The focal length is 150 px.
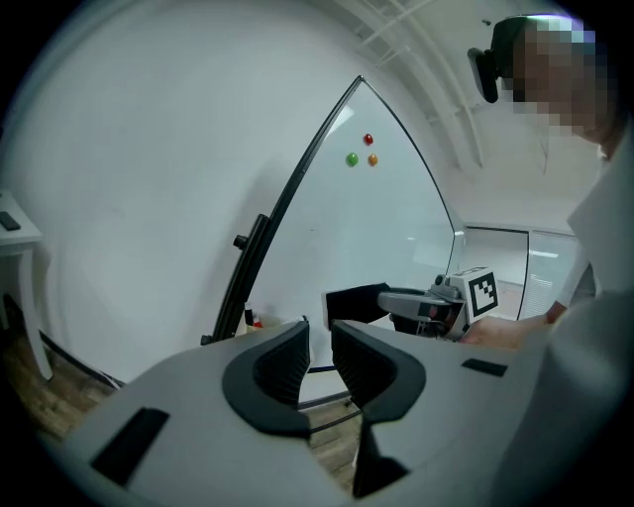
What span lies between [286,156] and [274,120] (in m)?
0.083

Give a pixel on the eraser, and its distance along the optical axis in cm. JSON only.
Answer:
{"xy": [357, 302], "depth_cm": 20.0}

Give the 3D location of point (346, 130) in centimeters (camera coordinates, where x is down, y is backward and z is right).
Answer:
(-30.2, -30.8, 6.7)

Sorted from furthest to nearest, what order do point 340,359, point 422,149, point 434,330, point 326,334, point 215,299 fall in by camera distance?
point 422,149, point 326,334, point 215,299, point 434,330, point 340,359

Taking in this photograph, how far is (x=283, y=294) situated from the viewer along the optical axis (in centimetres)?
28.0

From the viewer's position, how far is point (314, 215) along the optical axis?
295 mm

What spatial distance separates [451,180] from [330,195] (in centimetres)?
244.9

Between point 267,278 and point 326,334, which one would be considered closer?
point 267,278

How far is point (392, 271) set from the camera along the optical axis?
47.1cm

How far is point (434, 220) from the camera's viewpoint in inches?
25.06

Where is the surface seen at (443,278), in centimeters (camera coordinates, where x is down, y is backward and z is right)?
(4.6, -20.8, 20.9)

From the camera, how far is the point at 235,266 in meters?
0.226

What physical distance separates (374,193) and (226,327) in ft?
1.499

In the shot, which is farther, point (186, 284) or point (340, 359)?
point (186, 284)

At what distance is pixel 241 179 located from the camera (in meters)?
0.219

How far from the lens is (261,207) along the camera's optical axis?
0.242m

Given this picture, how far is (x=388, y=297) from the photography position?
18.9 centimetres

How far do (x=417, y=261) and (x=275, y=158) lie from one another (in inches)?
25.06
